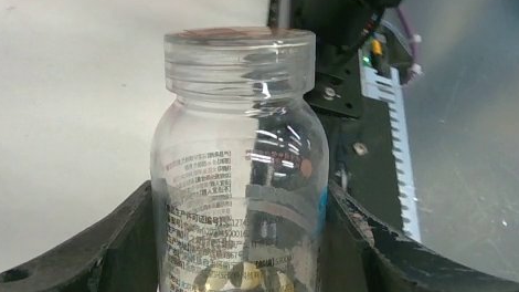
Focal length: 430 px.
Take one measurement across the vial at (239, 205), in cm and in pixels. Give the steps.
Actual span ≈ 4.5 cm
Opposite edges: (155, 205), (324, 205)
Apparent span = 324 - 155 = 169 px
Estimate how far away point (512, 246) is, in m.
0.354
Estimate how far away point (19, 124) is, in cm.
28.5
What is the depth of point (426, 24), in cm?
48.8
